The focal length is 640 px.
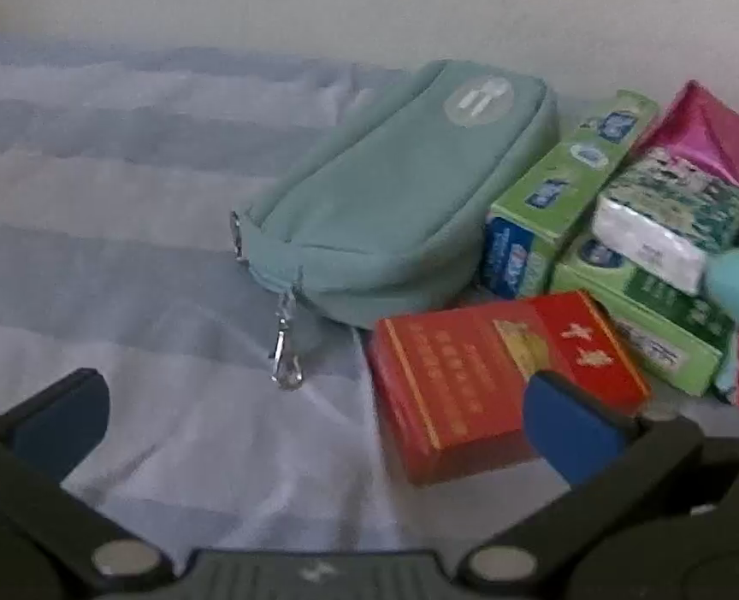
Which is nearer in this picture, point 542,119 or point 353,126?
point 353,126

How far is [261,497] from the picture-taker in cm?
18.1

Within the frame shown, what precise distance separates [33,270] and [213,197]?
0.09 m

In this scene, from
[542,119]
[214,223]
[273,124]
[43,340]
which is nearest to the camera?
[43,340]

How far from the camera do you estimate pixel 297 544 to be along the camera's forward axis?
0.562 feet

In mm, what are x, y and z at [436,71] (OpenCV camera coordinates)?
(38, -124, 331)

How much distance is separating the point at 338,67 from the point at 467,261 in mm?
222

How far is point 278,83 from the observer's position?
0.37 metres

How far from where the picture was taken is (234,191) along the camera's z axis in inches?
11.32

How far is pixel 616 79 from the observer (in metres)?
0.45

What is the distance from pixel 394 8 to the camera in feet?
1.37

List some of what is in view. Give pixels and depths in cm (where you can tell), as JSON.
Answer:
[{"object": "teal pouch", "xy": [399, 190], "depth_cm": 24.2}, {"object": "red box", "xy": [488, 378]}, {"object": "green carton", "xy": [642, 305]}, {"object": "white tissue pack", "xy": [672, 211]}]

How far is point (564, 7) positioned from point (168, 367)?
374 millimetres

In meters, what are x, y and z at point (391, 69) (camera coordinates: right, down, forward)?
(0.016, -0.155, 0.410)

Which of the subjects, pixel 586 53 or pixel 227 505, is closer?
pixel 227 505

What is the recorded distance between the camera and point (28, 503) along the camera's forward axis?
0.07m

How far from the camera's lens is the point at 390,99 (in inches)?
11.76

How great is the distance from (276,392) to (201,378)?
0.03 meters
